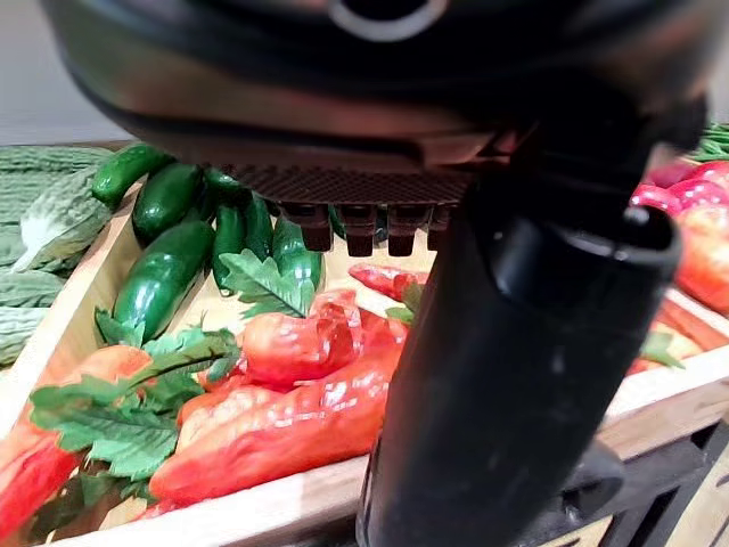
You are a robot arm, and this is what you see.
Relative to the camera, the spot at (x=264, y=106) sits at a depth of 4.9 centimetres.
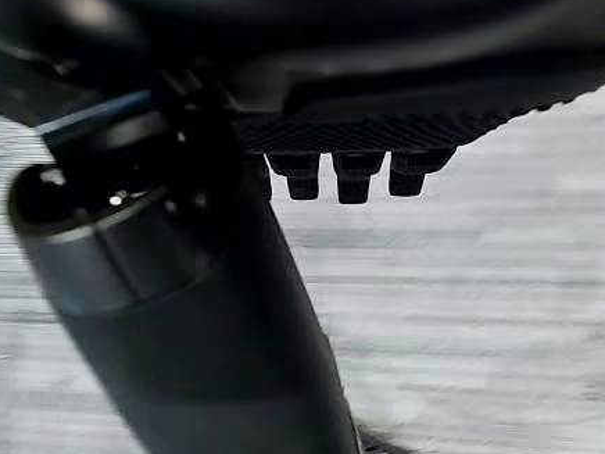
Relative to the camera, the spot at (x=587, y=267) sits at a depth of 57.2 centimetres.
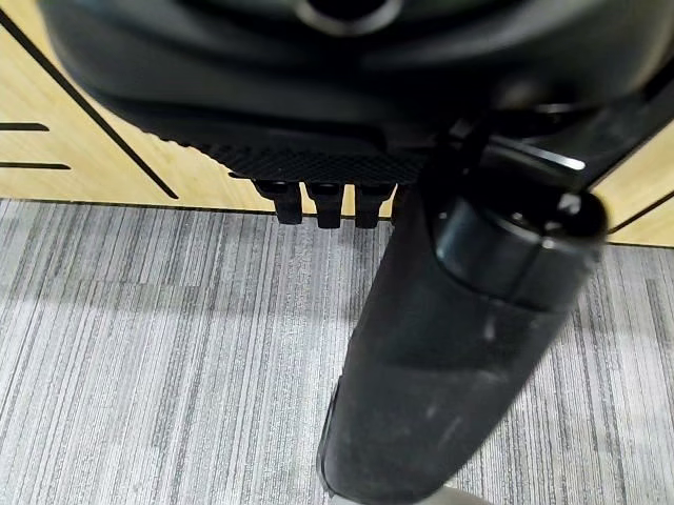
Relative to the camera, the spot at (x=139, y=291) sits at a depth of 60.0 centimetres.
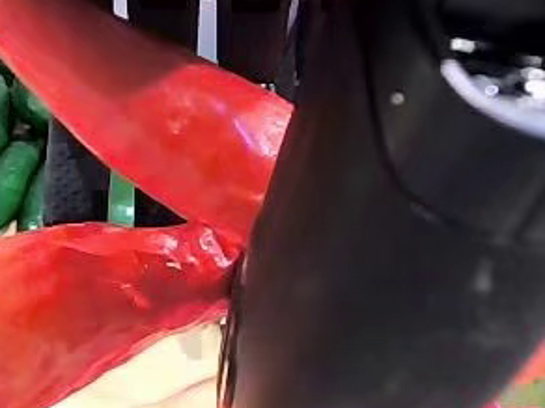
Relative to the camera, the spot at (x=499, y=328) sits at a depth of 6.7 centimetres.
